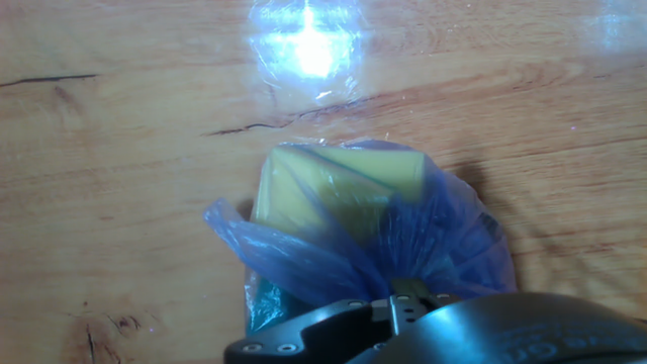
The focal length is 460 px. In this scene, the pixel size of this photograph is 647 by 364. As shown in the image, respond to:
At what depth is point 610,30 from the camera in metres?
0.405

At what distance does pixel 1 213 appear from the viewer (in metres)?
0.420

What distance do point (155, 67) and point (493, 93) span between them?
0.988 feet

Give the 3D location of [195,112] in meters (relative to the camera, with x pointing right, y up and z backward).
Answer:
(-0.120, 0.064, -0.409)

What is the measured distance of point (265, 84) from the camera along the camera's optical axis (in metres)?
0.407

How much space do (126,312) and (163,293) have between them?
40mm

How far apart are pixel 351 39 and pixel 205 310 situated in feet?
0.942

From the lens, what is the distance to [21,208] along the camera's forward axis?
16.54 inches

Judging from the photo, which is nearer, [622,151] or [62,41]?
[62,41]

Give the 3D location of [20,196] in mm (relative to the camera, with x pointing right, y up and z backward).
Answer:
(-282, -12, -418)

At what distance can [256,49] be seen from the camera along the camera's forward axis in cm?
40.1

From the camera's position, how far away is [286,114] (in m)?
0.412

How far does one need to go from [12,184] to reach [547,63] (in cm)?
49.4

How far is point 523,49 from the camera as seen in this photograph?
406 mm

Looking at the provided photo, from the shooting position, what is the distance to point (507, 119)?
416 millimetres

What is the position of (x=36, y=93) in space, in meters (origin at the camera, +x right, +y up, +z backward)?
(-0.258, 0.079, -0.404)

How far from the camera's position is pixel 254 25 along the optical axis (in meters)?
0.398

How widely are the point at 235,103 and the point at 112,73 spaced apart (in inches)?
4.27

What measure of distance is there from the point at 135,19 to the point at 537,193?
1.286 ft

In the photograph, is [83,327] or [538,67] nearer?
[538,67]
